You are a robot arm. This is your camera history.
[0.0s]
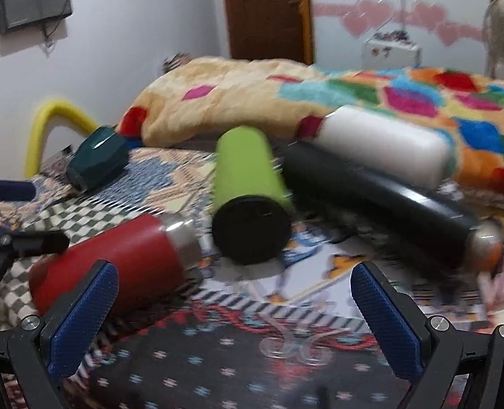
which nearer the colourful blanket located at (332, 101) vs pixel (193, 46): the colourful blanket located at (332, 101)
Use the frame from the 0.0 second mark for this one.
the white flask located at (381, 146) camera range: 24.2 centimetres
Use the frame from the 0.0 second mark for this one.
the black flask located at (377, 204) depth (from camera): 19.9 centimetres
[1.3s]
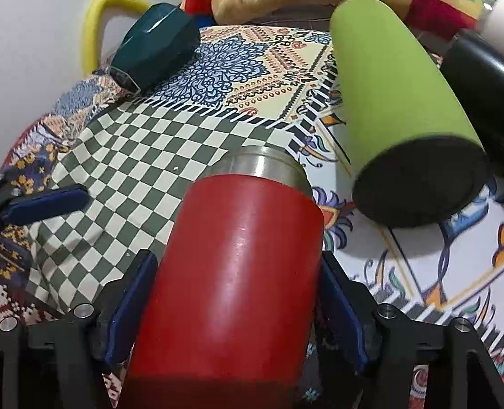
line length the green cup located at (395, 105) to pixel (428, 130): 2.0 centimetres
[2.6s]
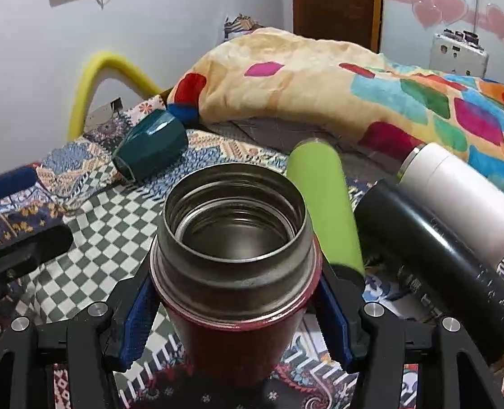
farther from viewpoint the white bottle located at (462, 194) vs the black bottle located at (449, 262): the white bottle
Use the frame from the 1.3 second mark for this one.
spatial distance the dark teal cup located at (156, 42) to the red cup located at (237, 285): 24.4 centimetres
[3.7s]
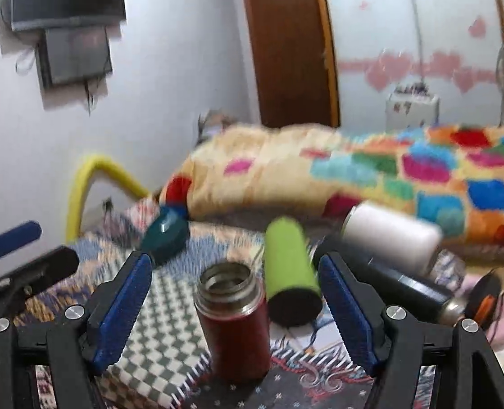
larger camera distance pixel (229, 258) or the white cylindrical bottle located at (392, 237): pixel (229, 258)
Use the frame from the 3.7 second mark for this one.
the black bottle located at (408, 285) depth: 26.0 centimetres
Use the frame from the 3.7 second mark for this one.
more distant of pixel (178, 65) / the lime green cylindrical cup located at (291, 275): pixel (178, 65)
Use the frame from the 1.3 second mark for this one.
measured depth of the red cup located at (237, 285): 7.8 centimetres
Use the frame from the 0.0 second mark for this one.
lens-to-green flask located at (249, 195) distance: 19.1 centimetres
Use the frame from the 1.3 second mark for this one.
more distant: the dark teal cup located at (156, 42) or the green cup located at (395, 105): the dark teal cup
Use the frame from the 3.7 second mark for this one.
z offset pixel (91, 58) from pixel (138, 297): 100.1 centimetres
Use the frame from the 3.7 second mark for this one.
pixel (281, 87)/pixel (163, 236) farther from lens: pixel (281, 87)
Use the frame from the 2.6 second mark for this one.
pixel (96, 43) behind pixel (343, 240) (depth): 80.8 centimetres
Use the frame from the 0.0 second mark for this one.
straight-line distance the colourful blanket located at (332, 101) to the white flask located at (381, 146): 37.5 centimetres
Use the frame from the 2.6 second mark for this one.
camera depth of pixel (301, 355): 18.0 centimetres
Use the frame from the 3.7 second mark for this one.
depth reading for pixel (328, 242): 35.7 centimetres
